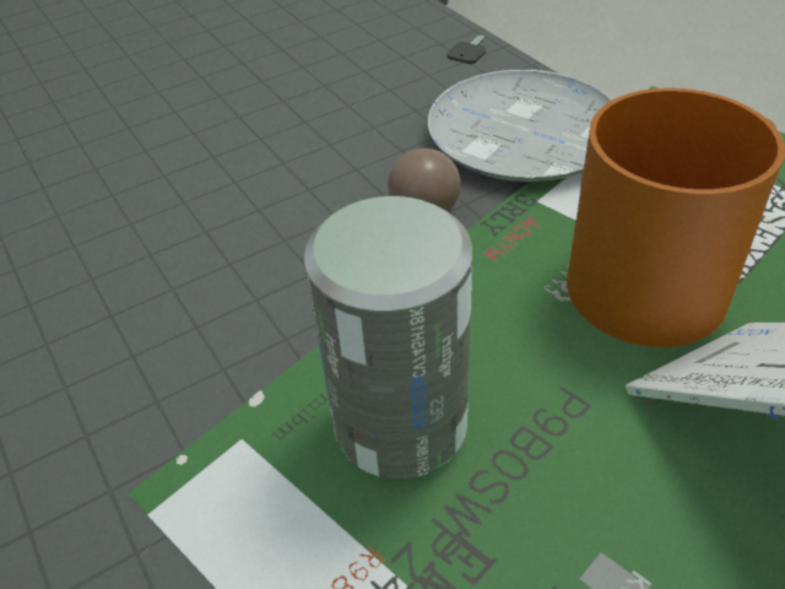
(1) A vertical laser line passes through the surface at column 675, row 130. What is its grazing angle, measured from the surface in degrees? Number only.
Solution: 0
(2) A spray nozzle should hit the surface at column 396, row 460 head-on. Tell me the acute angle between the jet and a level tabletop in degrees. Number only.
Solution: 0
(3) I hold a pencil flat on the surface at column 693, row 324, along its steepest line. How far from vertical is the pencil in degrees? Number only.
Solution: 0
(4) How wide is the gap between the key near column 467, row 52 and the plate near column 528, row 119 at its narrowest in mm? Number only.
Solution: 45
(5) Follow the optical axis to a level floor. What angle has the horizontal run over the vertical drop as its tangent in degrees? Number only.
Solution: 45
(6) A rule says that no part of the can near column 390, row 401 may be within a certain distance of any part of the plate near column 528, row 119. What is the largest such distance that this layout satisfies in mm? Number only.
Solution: 165
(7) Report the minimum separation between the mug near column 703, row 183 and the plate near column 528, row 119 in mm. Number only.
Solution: 54
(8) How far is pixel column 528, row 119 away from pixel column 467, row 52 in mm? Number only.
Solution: 114
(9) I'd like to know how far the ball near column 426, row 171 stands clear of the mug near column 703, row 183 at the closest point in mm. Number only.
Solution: 79
